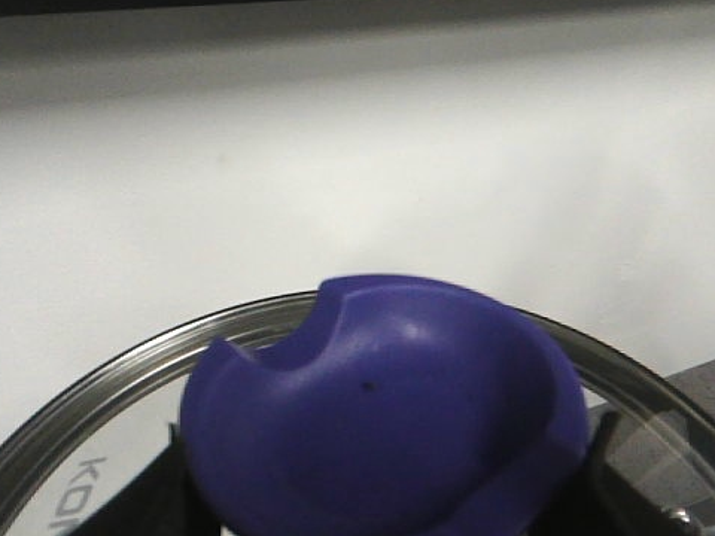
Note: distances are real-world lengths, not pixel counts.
Operator: distance from the point at (630,69) to the point at (702,119)? Reply in plain English.
Robot: The vector from the point at (630,69) to the point at (702,119) has a length of 7.6cm.
Operator: How far is the point at (702,119) from me, looking through this camera? Reply in plain English.
Robot: Along the camera's viewing axis, the point at (702,119) is 44.9cm out.
Operator: How much distance separates the camera from the point at (627,294)? Reply in plain English.
Robot: By my estimate, the point at (627,294) is 49.1cm from the camera.
